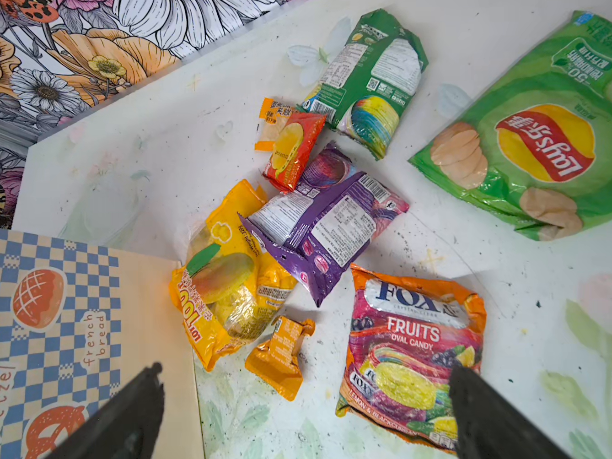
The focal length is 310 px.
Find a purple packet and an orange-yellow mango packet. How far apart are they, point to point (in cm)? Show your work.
Purple packet: at (318, 224), depth: about 32.5 cm
Orange-yellow mango packet: at (272, 360), depth: about 35.3 cm
Gap across the image: about 15.4 cm
Depth gap = 35.3 - 32.5 = 2.8 cm
Total distance = sqrt(gap across the image^2 + depth gap^2) = sqrt(15.4^2 + 2.8^2) = 15.7 cm
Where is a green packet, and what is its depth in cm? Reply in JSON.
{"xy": [602, 120], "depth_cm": 27.8}
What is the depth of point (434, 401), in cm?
26.1
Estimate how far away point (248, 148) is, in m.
0.470
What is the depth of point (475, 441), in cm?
7.9
